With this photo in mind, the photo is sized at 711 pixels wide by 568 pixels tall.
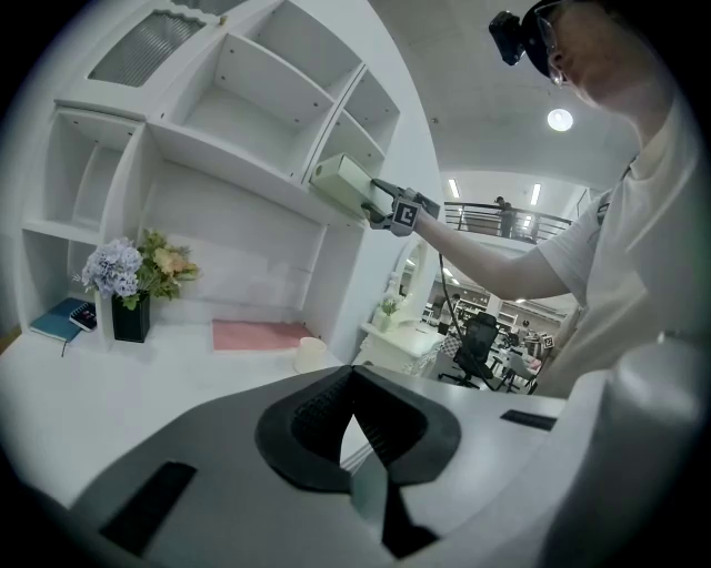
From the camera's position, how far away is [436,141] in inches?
127.55

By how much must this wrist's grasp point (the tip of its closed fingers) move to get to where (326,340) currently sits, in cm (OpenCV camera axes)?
(-11.4, 16.8, 54.9)

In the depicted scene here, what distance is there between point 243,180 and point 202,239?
0.232m

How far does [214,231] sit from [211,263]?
0.356 ft

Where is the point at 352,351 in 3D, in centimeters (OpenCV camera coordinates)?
(0.3, 49.0, 120.2)

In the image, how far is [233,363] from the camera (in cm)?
37.1

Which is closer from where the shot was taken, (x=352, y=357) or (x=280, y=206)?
(x=280, y=206)

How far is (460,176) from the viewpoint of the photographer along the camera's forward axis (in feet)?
12.082

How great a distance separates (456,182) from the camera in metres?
3.812

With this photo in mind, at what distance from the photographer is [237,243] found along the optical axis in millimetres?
514

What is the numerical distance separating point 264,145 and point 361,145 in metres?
0.358

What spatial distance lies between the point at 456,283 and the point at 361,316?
3890 mm

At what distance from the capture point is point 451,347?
10.148ft

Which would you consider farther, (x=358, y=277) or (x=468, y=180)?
(x=468, y=180)

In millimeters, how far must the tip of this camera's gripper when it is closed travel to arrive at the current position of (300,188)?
447

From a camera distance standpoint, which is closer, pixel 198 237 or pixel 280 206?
pixel 198 237

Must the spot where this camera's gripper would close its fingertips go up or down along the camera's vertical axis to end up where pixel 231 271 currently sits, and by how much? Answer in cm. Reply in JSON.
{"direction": "up", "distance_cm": 10.4}

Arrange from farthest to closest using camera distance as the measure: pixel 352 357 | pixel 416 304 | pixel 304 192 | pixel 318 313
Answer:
pixel 416 304 > pixel 352 357 > pixel 318 313 > pixel 304 192

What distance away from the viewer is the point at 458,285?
3.952m

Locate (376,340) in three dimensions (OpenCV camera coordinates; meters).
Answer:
(0.159, 0.368, 1.093)

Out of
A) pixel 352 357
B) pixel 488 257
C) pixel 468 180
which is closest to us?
pixel 488 257

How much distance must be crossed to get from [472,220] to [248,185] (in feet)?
15.246

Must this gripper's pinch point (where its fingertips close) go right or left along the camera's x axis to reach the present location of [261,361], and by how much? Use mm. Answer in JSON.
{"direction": "left", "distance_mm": 271}

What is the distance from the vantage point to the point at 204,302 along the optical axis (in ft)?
1.558

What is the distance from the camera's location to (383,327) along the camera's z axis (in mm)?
1129

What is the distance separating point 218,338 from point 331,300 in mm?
422

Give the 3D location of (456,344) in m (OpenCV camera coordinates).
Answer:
(2.134, 1.220, 3.043)
